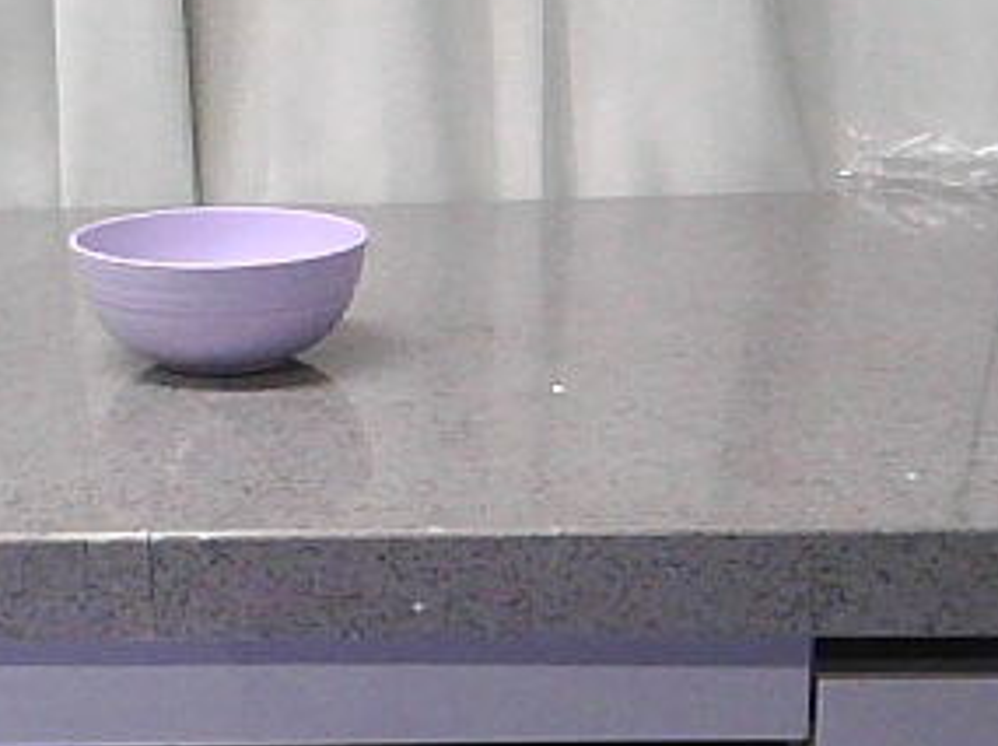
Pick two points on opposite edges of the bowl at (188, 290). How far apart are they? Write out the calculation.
Real size: about 11.5 cm
Edges: (85, 290), (351, 290)
Size in pixels = 351 - 85 = 266 px
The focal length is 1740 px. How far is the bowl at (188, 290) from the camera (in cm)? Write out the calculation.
Depth = focal length * real size / size in pixels = 1740 * 11.5 / 266 = 75.2 cm
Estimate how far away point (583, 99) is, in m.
1.176
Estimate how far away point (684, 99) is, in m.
1.164
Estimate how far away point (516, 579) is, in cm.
57.9
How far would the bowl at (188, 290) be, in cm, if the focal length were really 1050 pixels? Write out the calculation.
Depth = focal length * real size / size in pixels = 1050 * 11.5 / 266 = 45.4 cm
